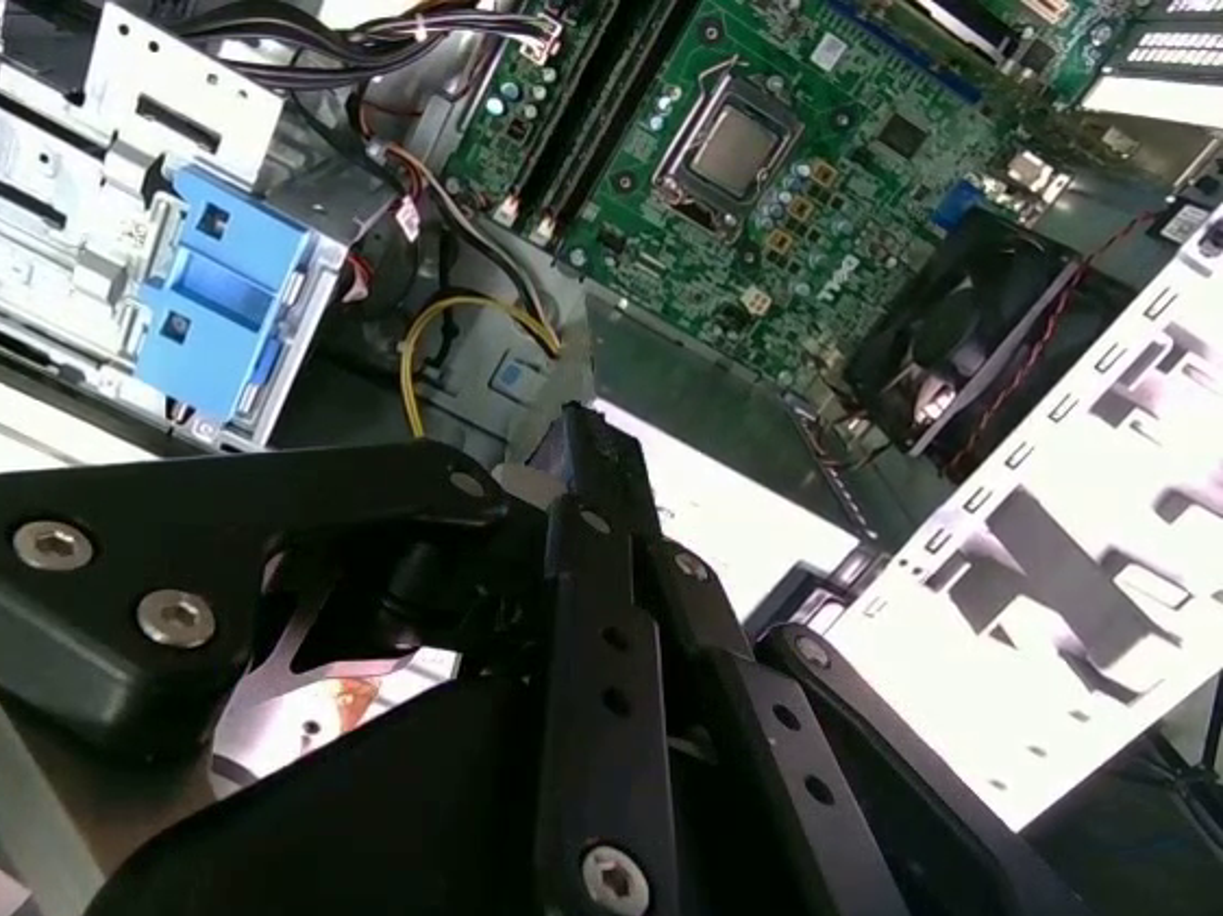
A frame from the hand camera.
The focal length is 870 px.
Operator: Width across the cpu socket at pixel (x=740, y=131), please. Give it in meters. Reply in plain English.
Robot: Side to side, the width of the cpu socket at pixel (x=740, y=131) is about 0.049 meters.
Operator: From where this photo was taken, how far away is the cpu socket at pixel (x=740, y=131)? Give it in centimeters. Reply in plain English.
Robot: The distance from the camera to the cpu socket at pixel (x=740, y=131) is 40.7 centimeters.
